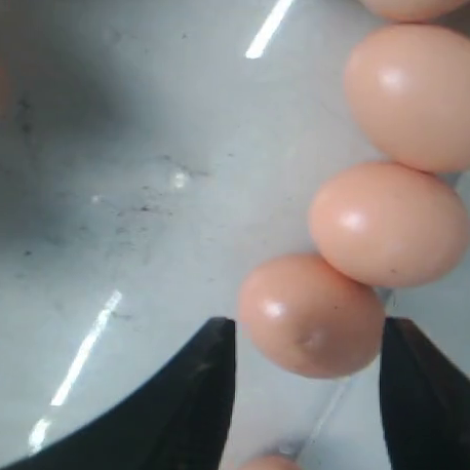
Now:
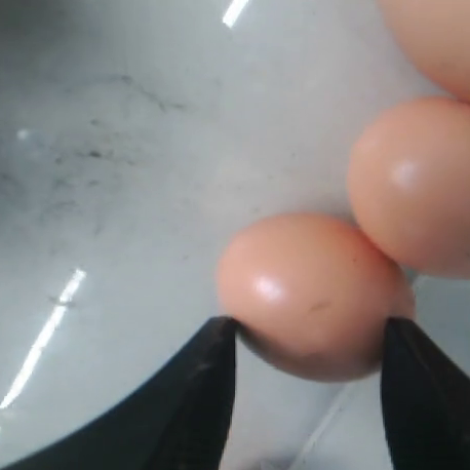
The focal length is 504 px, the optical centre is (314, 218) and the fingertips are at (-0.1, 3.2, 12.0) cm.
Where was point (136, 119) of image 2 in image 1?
[174, 184]
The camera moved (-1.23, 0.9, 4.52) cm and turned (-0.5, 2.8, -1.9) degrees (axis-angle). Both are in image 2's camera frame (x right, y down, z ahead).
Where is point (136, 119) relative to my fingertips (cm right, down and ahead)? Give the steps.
In image 1: (174, 184)
Lens distortion: small
With the camera's turn undone = (174, 184) rotated by (0.5, -2.8, 1.9) degrees = (148, 174)
Shift in y = 174 − 119 = 55 px
Pixels from centre = 174 − 218 = -44 px
Depth = (focal length × move down − pixels from centre × move ahead) ÷ shift = (504 × 0.9 − (-44) × 4.52) ÷ 55 = (453.6 − (-198.88)) ÷ 55 = 652.48 ÷ 55 = 11.9 cm
Right of the camera = (x − centre x) × depth ÷ focal length = (136 − 314) × 11.9 ÷ 504 = -4.2 cm
Down from the camera = (y − centre y) × depth ÷ focal length = (119 − 218) × 11.9 ÷ 504 = -2.3 cm
Offset = (right, down, depth) − fingertips = (-4.2, -2.3, 11.9) − (-0.1, 3.2, 12.0) = (-4.1, -5.5, -0.1) cm
Between the fingers? no
